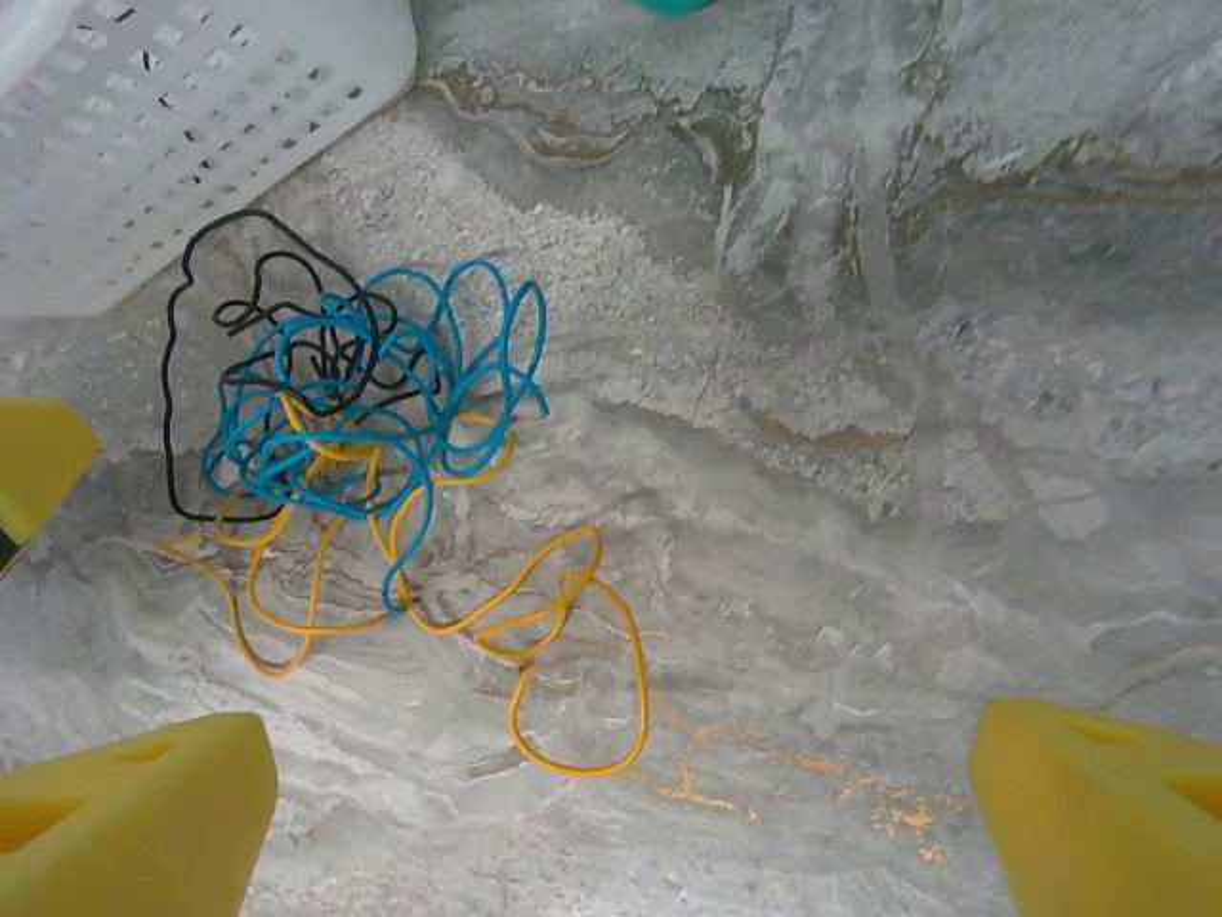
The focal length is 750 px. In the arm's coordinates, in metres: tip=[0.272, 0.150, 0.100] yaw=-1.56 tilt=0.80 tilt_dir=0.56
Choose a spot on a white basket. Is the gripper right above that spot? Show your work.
White basket: at (155, 113)
Where the gripper would land: (802, 686)
Gap right in the image ≈ -0.152 m
Gap up in the image ≈ 0.158 m
Image right, in the arm's axes = (cos(yaw), sin(yaw)) = (cos(-1.56), sin(-1.56)) = (0.011, -1.000)
Image up, in the arm's axes = (-sin(yaw), cos(yaw)) = (1.000, 0.011)
Move = gap right × image right + gap up × image up = -0.152 × (0.011, -1.000) + 0.158 × (1.000, 0.011) = (0.156, 0.154) m
Goal = tip + move = (0.272, 0.150) + (0.156, 0.154) = (0.428, 0.304) m
Length of the move = √(0.156² + 0.154²) = 0.219 m
Lined up (within 0.02 m)? 0.219 ≥ 0.02, so no
